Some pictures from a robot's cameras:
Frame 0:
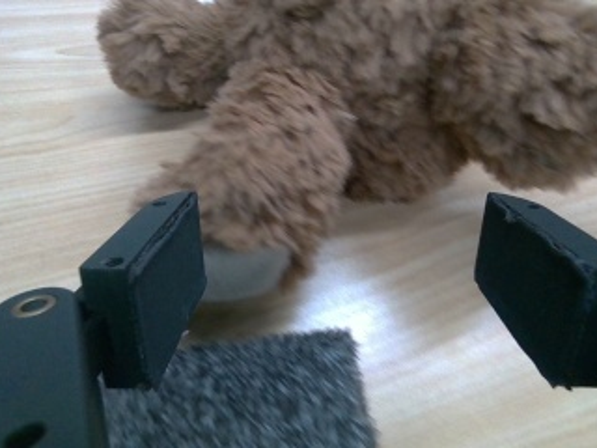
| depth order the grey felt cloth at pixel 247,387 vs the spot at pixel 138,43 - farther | spot at pixel 138,43 |
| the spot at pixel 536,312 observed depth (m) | 0.081 |
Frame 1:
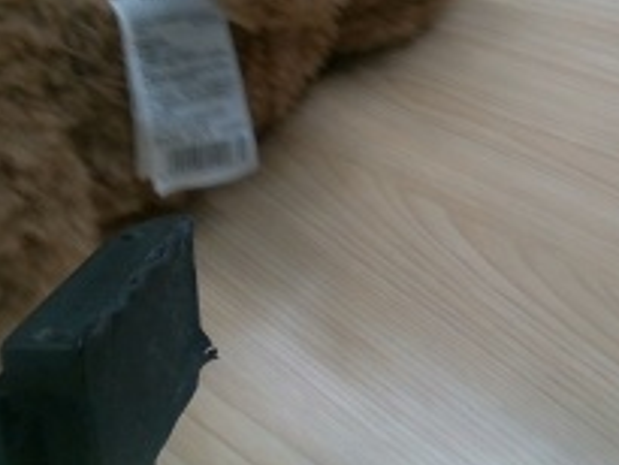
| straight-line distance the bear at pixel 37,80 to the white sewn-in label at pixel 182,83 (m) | 0.042 |
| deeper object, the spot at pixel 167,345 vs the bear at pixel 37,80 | bear at pixel 37,80 |
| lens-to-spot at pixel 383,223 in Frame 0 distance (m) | 0.207 |
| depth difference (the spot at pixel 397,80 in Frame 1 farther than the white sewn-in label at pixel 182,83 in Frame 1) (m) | 0.093 |
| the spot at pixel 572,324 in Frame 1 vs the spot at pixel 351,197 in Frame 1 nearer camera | spot at pixel 572,324 in Frame 1 |
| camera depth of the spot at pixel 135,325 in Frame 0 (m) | 0.072 |
